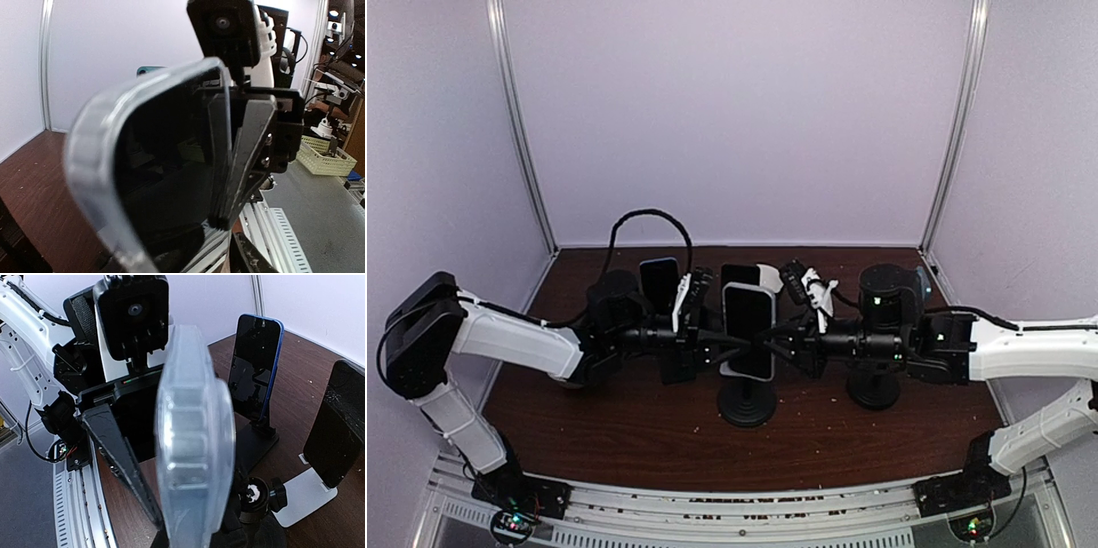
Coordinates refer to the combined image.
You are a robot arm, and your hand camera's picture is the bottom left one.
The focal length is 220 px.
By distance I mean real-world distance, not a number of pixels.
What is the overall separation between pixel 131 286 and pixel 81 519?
0.415 metres

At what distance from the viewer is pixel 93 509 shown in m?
0.367

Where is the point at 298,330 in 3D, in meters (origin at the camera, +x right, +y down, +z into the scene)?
(0.406, -0.283, 0.645)

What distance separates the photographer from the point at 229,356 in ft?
2.066

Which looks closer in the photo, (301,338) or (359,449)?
(359,449)

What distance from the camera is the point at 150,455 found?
176mm

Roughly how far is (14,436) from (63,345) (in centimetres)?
65.2

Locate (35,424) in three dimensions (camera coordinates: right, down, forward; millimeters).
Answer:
(-509, 45, 637)

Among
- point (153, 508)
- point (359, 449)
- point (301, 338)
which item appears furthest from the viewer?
point (301, 338)

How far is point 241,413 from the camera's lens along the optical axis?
318 millimetres

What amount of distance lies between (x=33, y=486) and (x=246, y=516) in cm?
52.9

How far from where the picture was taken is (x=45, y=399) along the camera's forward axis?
39.5 centimetres

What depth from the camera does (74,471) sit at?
0.446m

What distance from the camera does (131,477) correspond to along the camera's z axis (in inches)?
4.21

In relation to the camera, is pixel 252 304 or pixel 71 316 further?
pixel 252 304

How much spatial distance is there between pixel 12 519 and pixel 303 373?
0.823 metres

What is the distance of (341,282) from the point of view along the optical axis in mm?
401

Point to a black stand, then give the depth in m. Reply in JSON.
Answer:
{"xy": [253, 441], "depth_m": 0.385}
